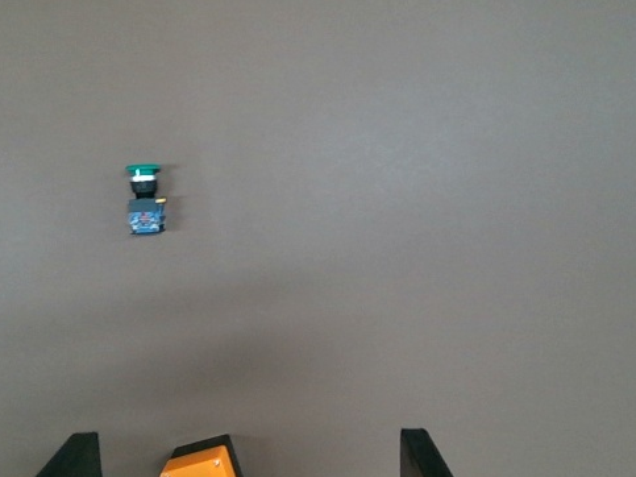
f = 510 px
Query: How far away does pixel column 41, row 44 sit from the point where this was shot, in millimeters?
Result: 580
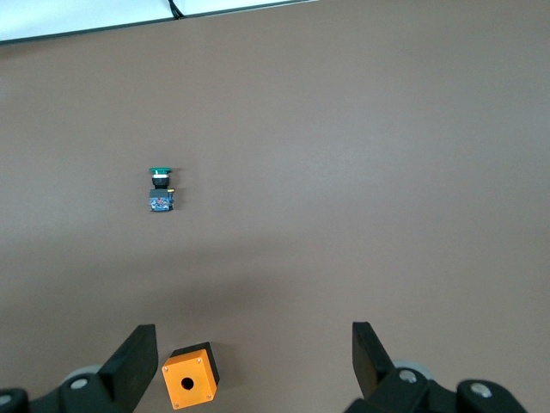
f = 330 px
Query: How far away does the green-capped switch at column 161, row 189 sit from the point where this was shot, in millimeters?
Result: 590
